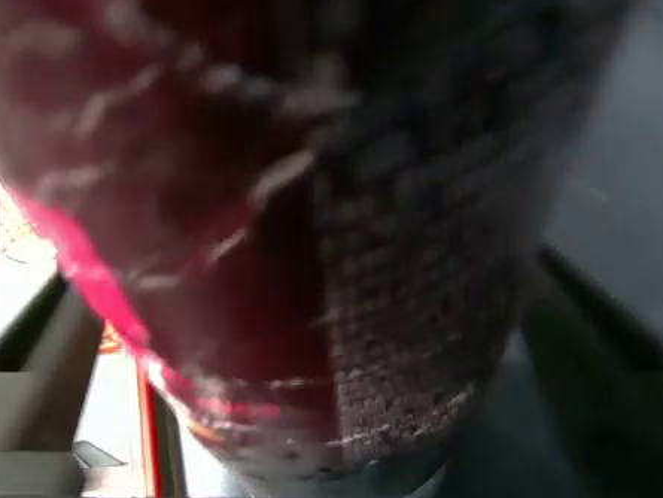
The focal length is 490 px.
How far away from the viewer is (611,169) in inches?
9.03

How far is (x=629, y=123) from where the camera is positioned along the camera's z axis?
24.3cm

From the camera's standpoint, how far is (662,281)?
201mm

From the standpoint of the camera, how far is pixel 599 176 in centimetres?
22.8

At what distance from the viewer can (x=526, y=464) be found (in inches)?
6.43

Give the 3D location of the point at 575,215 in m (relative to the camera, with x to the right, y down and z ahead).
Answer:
(0.103, -0.014, 0.219)

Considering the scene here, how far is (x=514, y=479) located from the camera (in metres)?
0.161

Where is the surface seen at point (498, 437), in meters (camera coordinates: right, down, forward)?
(0.054, 0.062, 0.168)

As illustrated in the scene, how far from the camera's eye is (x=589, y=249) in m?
0.210

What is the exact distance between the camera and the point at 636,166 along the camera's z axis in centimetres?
22.9

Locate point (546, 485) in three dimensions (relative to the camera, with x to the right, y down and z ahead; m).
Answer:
(0.066, 0.073, 0.160)

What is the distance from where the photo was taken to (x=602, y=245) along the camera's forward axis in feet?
0.691
